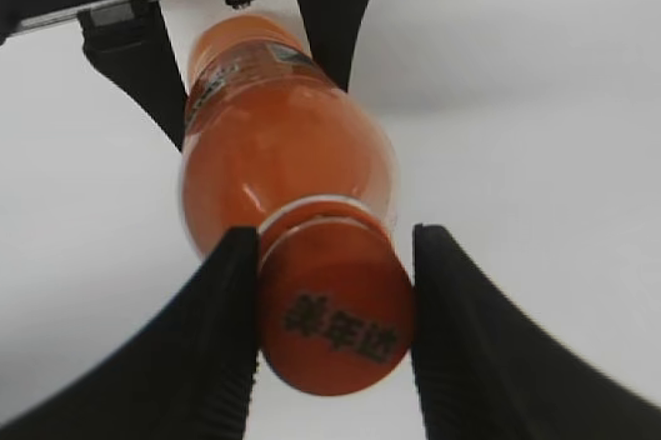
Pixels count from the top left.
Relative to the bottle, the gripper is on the right.
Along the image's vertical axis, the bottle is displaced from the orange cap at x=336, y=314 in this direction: up.
